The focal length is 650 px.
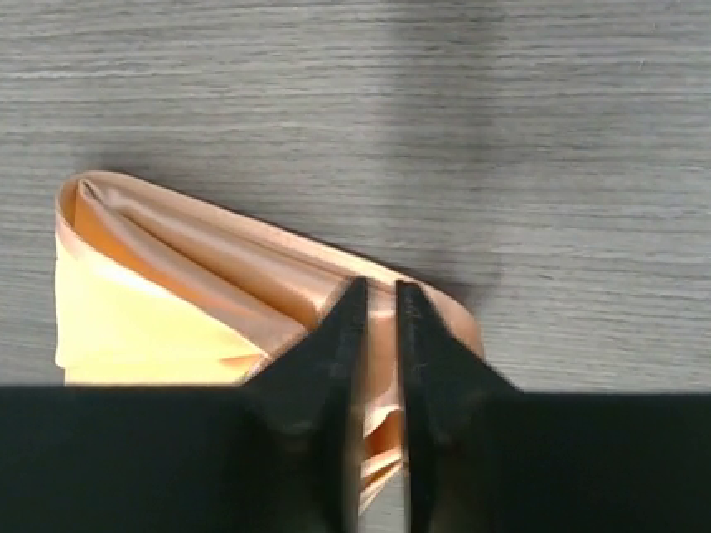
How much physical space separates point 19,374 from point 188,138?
5.88 inches

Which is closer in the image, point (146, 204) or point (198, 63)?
point (198, 63)

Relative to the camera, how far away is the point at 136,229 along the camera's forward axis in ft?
0.641

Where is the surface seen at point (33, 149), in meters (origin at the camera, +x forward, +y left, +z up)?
(0.210, 0.103, 0.038)

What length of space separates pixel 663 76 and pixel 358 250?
3.75 inches

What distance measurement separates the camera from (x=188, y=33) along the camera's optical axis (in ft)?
0.565

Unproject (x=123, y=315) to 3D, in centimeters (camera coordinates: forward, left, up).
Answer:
(20.4, 7.1, -1.5)

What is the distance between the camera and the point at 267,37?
0.545 feet

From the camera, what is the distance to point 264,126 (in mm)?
181

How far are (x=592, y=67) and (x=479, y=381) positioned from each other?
3.67 inches

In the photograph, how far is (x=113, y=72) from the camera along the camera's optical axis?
186 millimetres

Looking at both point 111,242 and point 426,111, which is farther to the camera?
point 111,242

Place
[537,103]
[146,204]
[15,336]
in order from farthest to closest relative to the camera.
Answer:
1. [15,336]
2. [146,204]
3. [537,103]

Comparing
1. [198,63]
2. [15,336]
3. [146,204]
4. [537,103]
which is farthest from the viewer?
[15,336]

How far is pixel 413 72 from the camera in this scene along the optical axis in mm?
160

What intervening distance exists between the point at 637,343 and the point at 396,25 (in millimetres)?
111

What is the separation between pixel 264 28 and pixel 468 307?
0.097 metres

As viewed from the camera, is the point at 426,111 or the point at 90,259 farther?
the point at 90,259

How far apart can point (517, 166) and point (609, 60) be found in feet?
0.113

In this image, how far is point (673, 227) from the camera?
16.2 cm

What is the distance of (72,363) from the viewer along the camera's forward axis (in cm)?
22.9

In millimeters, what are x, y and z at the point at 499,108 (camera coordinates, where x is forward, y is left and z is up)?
(158, -36, 40)

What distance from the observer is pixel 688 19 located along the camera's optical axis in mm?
134
